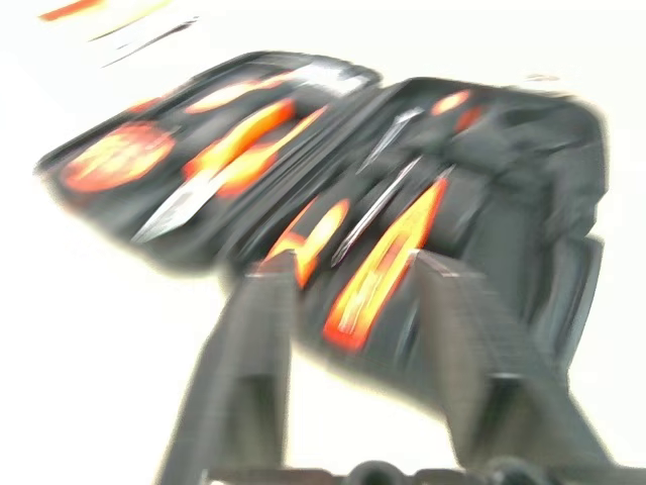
camera-to-black tool case at (333, 191) distance: 202 millimeters.
farther item, the spot at pixel (252, 82) vs the spot at pixel (95, 147): The spot at pixel (252, 82).
the spot at pixel (583, 262) observed depth: 168 millimeters.
